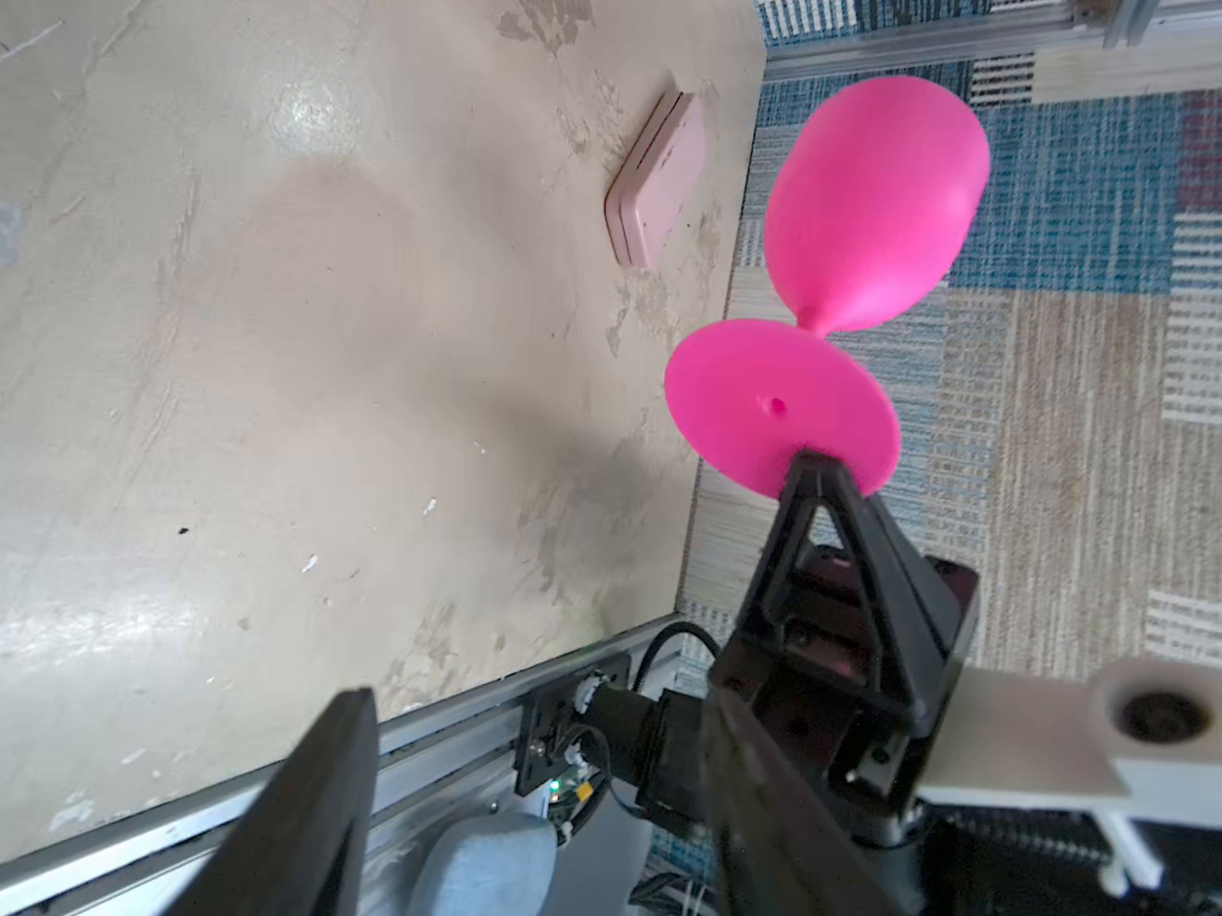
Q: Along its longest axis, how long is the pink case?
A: 159 millimetres
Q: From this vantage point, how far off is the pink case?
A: 502 millimetres
